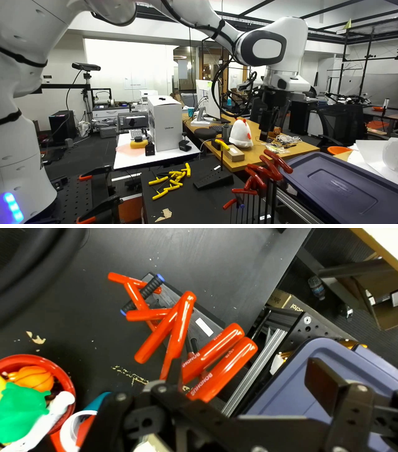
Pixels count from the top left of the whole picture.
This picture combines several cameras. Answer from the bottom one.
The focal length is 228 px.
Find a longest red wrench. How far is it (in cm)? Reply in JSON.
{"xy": [224, 370], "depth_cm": 21.1}
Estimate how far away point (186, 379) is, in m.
0.23
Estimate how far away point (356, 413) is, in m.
0.09
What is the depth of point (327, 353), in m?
0.40
